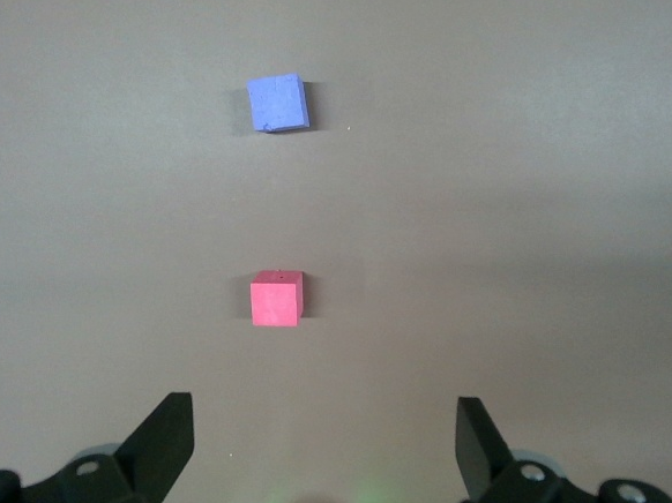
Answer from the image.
Query: In pixel coordinates where y counts downward from the top row, which of the pinkish-red cube at (276, 291) or the purple-blue cube at (276, 97) has the larger y value?
(A) the pinkish-red cube
(B) the purple-blue cube
Result: A
Query: If a banner gradually covered the image from the bottom up, which of the pinkish-red cube at (276, 291) or the purple-blue cube at (276, 97) would be hidden first?
(A) the purple-blue cube
(B) the pinkish-red cube
Result: B
